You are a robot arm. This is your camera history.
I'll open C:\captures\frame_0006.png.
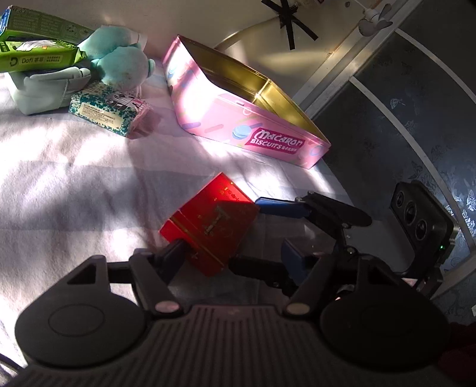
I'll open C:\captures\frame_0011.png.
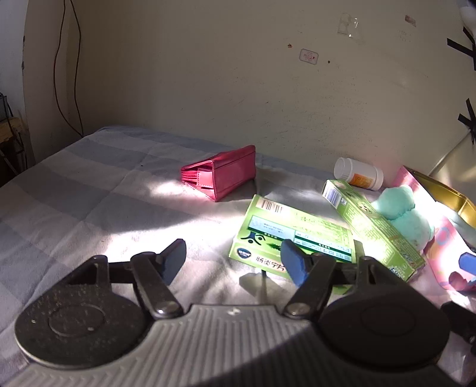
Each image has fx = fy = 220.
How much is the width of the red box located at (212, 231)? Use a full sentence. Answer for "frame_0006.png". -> The real-world width of the red box located at (212, 231) is close to 2.1 inches.
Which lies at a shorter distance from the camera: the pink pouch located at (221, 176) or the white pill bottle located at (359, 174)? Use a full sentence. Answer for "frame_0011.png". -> Of the white pill bottle located at (359, 174) and the pink pouch located at (221, 176), the one nearer the lens is the pink pouch.
